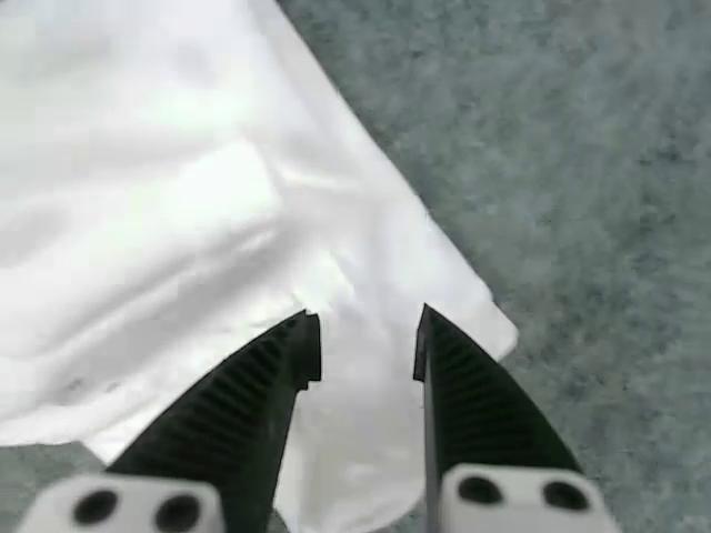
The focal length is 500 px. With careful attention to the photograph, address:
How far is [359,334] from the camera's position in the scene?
16.5cm

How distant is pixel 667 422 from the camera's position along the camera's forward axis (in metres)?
0.197

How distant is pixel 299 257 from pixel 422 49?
0.071 metres

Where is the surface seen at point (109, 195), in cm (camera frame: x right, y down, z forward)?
(-7.2, -1.9, 15.3)

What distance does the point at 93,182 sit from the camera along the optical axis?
15.1 cm

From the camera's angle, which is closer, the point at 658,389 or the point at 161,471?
the point at 161,471

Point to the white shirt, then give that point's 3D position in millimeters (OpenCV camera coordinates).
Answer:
[189,211], at (-48, -15, 153)

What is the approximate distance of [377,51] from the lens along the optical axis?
14.6 cm

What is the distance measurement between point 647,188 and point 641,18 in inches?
2.04

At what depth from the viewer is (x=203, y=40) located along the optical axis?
0.141 metres

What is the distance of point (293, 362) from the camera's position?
0.118 meters

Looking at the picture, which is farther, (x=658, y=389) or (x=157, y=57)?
(x=658, y=389)

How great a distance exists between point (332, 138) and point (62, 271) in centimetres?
9.2

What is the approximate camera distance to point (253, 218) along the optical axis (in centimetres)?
15.1

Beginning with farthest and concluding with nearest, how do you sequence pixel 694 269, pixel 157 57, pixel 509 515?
1. pixel 694 269
2. pixel 157 57
3. pixel 509 515

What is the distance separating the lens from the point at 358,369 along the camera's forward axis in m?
0.171

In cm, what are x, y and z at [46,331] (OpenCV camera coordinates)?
(-9.5, 2.2, 15.8)

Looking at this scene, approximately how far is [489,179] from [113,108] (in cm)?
11.4
